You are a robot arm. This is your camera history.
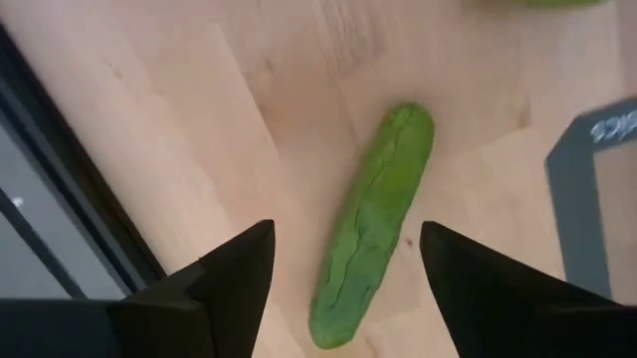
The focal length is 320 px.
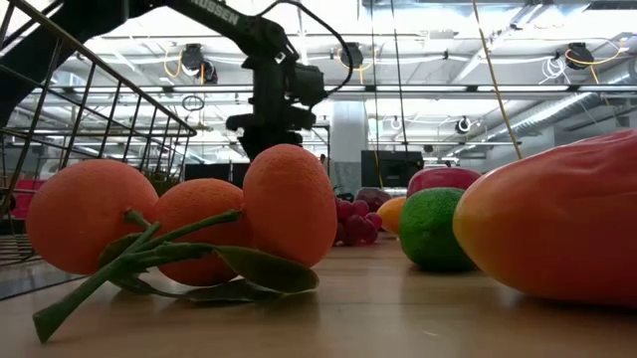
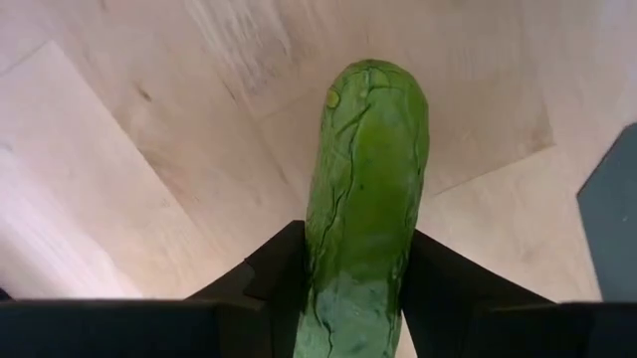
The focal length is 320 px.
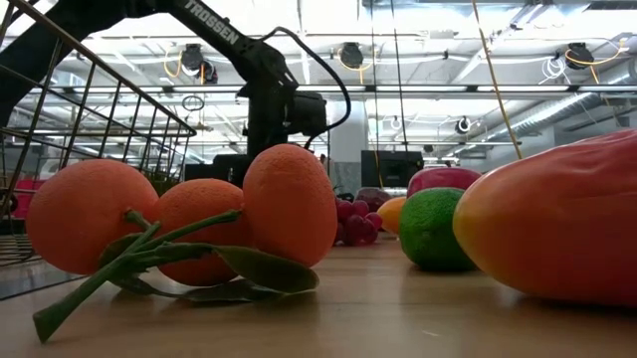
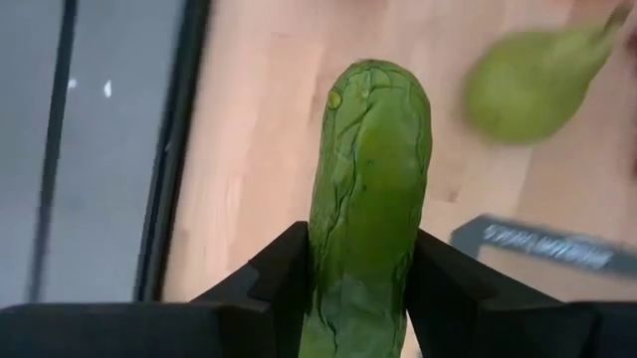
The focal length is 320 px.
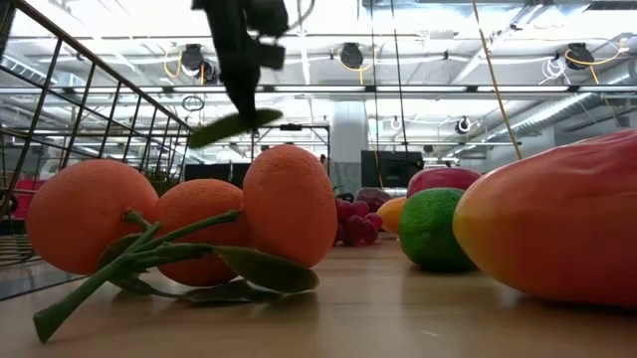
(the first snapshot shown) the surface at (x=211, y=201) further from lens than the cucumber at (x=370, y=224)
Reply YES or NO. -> YES.
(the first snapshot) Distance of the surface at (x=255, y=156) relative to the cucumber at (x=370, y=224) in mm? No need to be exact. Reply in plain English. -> The distance separating the cucumber at (x=370, y=224) and the surface at (x=255, y=156) is roughly 78 mm.
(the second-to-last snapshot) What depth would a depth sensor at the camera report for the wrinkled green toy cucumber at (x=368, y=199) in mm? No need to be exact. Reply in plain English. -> From the look of it, the wrinkled green toy cucumber at (x=368, y=199) is 78 mm from the camera.
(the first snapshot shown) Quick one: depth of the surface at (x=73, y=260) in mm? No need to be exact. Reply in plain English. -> The surface at (x=73, y=260) has a depth from the camera of 211 mm.
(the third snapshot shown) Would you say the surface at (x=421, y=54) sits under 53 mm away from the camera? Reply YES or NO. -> NO.
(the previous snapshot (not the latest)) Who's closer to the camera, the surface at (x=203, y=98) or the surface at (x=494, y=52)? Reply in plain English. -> In the comparison between the surface at (x=203, y=98) and the surface at (x=494, y=52), the closer to the camera is the surface at (x=494, y=52).
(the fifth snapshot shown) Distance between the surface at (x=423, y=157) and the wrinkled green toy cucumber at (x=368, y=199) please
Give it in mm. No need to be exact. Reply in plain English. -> The vector from the surface at (x=423, y=157) to the wrinkled green toy cucumber at (x=368, y=199) has a length of 17 mm.
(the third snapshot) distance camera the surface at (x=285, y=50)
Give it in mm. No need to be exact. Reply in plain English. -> Seen from the camera, the surface at (x=285, y=50) lies at a depth of 107 mm.
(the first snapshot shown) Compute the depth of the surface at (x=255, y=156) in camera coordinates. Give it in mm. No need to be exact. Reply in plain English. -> In camera coordinates, the surface at (x=255, y=156) has a depth of 193 mm.
